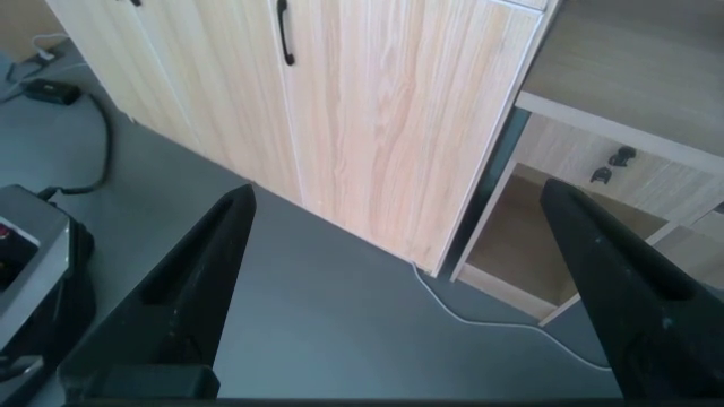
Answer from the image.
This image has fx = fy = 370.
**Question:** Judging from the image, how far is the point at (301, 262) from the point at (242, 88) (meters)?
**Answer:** 0.514 m

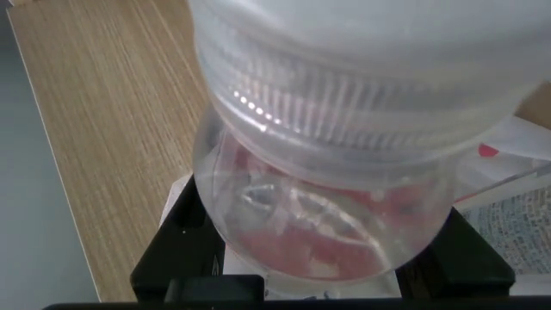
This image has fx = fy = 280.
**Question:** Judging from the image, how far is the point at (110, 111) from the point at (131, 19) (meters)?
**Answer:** 0.092 m

